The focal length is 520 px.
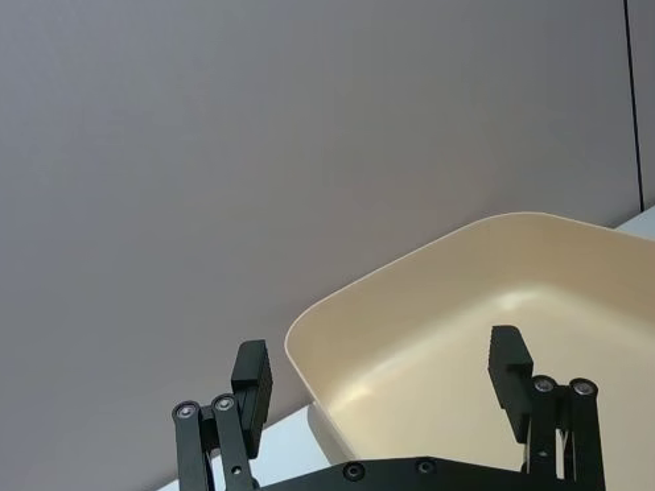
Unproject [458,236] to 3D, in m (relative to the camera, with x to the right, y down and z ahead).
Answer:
(0.111, -0.007, 0.434)

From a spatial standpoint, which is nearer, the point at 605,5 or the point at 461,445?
the point at 461,445

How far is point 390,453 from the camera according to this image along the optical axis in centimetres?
34.1

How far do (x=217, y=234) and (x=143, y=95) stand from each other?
0.328 feet

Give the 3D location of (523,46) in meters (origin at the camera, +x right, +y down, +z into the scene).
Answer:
(0.164, -0.166, 0.423)

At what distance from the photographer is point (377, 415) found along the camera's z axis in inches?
14.85

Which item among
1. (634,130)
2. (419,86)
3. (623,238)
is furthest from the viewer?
(634,130)

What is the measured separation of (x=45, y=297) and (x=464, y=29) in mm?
351

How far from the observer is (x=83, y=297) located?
1.106ft

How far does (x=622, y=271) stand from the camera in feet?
1.21

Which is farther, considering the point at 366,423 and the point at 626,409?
the point at 366,423

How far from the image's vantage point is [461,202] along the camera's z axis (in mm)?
439

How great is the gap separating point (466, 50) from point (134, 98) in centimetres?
25.0

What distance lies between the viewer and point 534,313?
1.408 feet

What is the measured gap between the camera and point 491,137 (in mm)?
434

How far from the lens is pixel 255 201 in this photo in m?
0.37

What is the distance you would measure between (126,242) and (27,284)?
0.06 metres

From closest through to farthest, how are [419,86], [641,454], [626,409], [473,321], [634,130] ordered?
[641,454] → [626,409] → [419,86] → [473,321] → [634,130]

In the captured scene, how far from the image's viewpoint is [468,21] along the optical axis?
0.40 m

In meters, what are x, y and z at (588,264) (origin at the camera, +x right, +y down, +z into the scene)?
(0.204, 0.015, 0.396)

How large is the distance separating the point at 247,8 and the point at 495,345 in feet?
0.88

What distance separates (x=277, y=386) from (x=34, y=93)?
0.26 metres

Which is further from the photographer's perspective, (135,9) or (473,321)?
(473,321)
